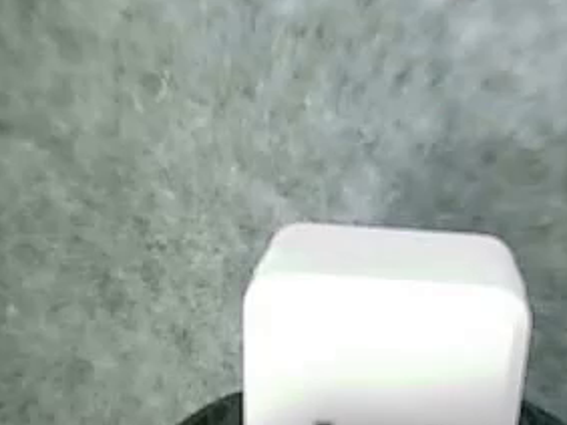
the point at (511, 77) camera depth = 0.144 m
lens-to-point at (202, 363) distance = 0.158 m
camera-to-point at (226, 238) distance = 0.156 m
distance the point at (485, 305) to the point at (511, 77) = 0.056 m
dist the point at (232, 317) to the point at (202, 363) = 0.010 m
distance from camera to the point at (485, 305) = 0.100 m
lens-to-point at (232, 317) distance = 0.156 m
sensor-to-point at (65, 375) distance = 0.163 m
